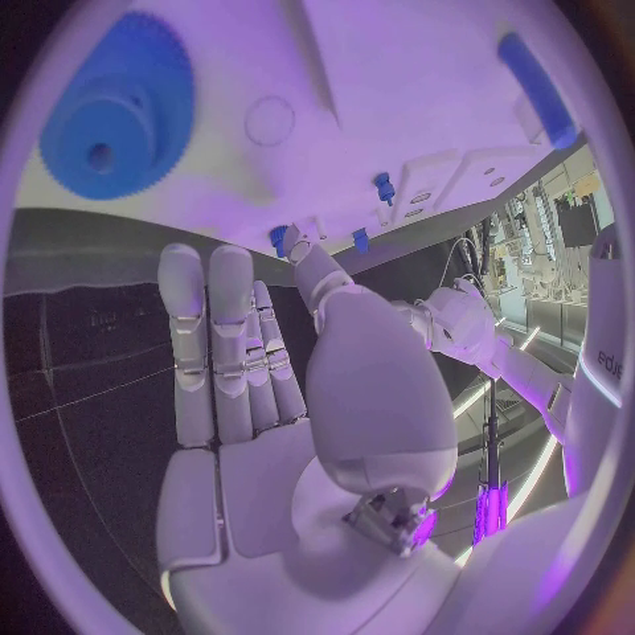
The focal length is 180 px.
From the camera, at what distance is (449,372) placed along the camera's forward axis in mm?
1217

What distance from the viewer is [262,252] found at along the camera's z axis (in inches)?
8.36

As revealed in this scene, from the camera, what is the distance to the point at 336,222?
19.4 centimetres

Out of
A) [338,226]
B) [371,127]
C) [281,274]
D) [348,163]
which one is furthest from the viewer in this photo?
[281,274]

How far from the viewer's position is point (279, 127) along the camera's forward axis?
66 millimetres

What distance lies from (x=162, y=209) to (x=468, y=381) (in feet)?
6.83

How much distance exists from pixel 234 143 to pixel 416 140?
11.5 centimetres

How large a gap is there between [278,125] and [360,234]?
0.19 m

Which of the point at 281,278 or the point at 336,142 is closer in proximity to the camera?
the point at 336,142

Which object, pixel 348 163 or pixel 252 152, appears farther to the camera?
pixel 348 163

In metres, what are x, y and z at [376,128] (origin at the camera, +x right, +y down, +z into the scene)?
(0.037, -0.086, 0.076)

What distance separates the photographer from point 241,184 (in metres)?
0.10

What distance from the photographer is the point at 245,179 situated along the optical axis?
92 mm

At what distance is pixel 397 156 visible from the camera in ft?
0.34

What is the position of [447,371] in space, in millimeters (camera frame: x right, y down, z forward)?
(1140, 363, 1212)

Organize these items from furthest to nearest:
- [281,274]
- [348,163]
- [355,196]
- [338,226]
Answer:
[281,274] > [338,226] > [355,196] > [348,163]

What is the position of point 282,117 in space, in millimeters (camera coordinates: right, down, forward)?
(-13, -73, 61)

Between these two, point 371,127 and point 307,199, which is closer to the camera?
point 371,127

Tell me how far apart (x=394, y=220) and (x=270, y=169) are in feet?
0.60

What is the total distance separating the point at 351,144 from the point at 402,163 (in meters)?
0.06

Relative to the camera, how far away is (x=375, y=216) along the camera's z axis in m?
0.20

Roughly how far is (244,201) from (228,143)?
1.89 inches

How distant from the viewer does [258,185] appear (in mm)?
102
